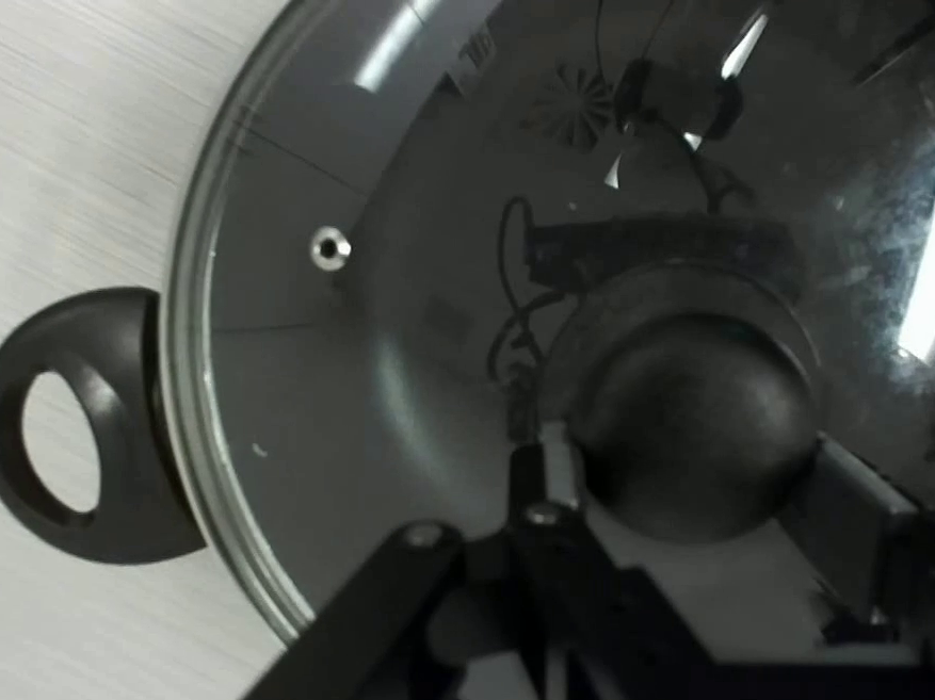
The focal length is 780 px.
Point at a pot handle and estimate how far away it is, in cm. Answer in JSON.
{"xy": [124, 427], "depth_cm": 22.7}
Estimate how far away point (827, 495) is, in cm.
14.5
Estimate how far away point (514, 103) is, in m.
0.205
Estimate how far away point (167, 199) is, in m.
0.322
